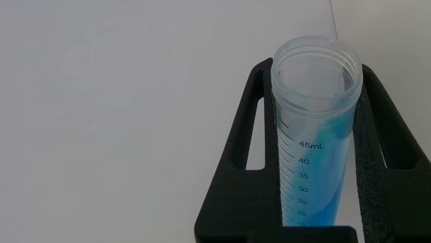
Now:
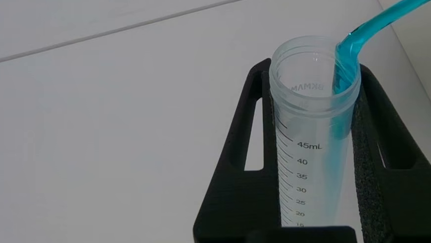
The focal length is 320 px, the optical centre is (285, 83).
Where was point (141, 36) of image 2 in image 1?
out of view
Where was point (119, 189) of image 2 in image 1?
[11, 136]
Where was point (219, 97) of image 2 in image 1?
[162, 70]
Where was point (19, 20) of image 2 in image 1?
out of view
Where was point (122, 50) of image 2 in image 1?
out of view
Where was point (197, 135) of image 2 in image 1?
[125, 102]
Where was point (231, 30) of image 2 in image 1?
[193, 7]
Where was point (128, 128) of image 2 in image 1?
[44, 70]
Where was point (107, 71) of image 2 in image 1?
out of view
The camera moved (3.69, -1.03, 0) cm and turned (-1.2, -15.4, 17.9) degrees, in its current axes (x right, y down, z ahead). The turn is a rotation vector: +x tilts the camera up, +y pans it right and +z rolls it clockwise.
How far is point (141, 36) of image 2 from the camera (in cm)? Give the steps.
Match in image 1: out of view, so can't triangulate
Estimated depth ≈ 38.6 cm
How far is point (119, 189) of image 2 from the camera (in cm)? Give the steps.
Match in image 1: (11, 136)
Lens distortion: small
With the camera's turn undone = (11, 136) rotated by (1.2, 15.4, -17.9) degrees = (157, 178)
Parallax in x = 157 - 119 = 38 px
Pixels from centre = 157 - 285 = -128 px
Depth = (focal length · move right - pixels from centre · move ahead) / parallax = (320 · 3.69 - (-128) · 0) / 38 = (1180.8 - 0) / 38 = 1180.8 / 38 = 31.1 cm
